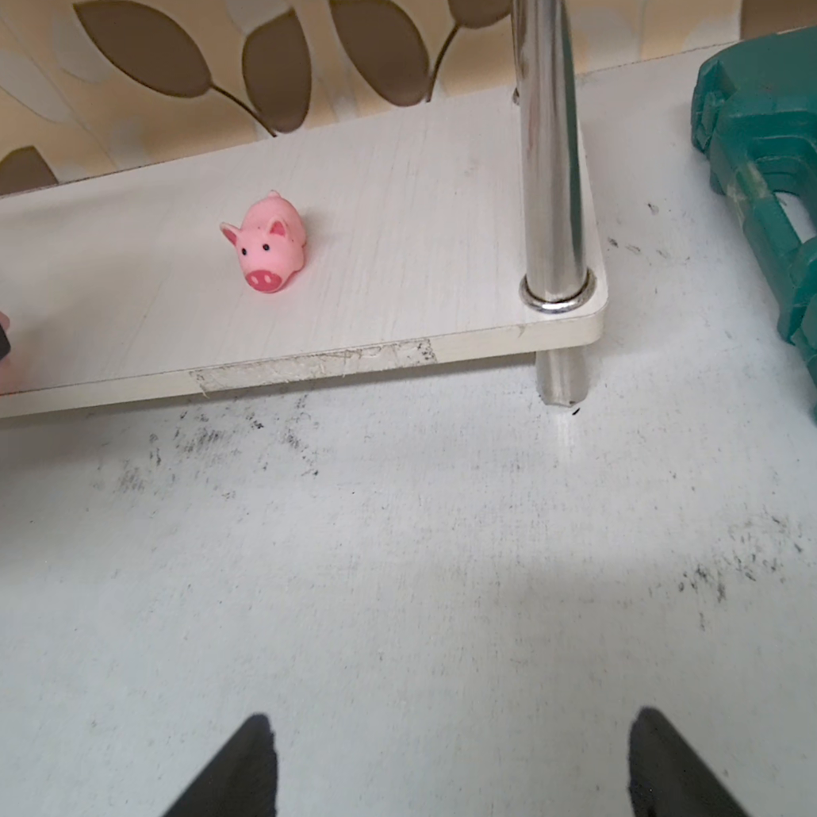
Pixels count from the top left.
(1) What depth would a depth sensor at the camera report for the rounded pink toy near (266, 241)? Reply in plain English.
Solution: I'd estimate 26.3 centimetres.
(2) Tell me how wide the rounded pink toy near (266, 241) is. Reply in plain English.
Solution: That'd be about 3.7 centimetres.
